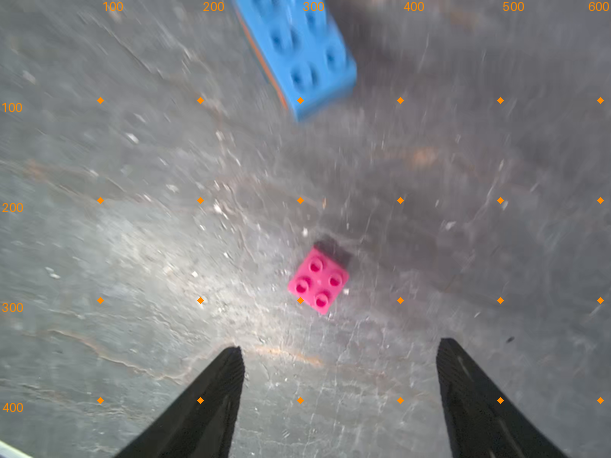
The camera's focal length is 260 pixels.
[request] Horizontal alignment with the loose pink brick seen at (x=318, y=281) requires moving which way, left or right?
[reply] Left
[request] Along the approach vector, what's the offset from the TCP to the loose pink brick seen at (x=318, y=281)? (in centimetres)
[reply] Roughly 8 centimetres
